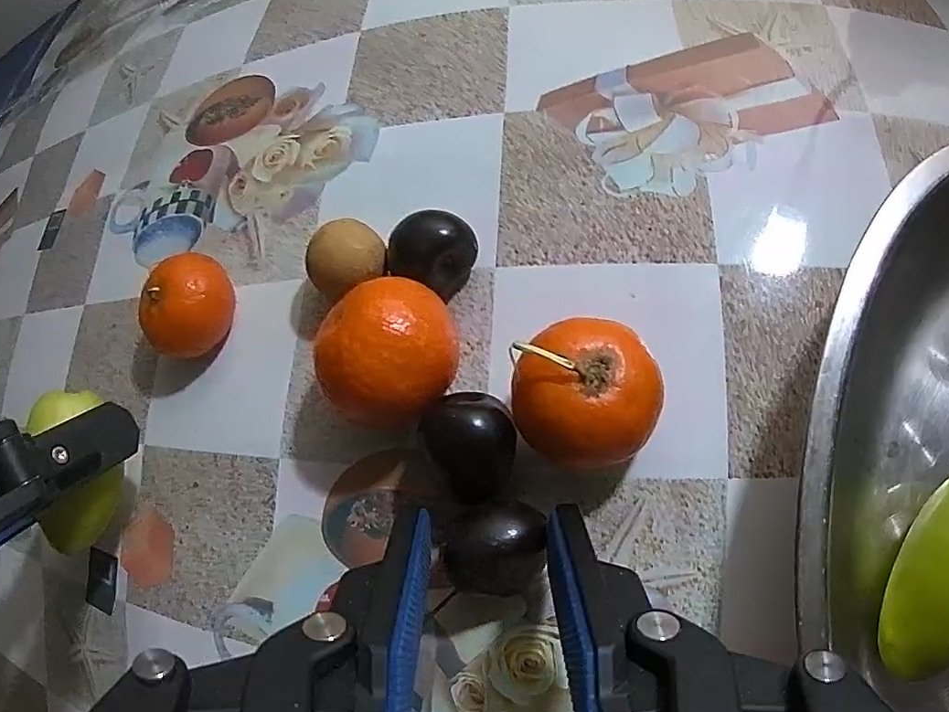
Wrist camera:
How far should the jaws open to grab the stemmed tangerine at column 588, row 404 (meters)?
Probably around 0.035 meters.
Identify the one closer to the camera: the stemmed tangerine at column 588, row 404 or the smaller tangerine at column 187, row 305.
The stemmed tangerine, by the look of it.
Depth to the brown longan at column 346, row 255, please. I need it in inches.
About 6.2 inches.
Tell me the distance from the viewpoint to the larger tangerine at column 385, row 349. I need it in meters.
Estimated at 0.132 meters.
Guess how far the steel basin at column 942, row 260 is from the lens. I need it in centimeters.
The steel basin at column 942, row 260 sits about 12.1 centimeters away.
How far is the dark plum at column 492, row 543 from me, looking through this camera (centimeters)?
12.5 centimeters from the camera.
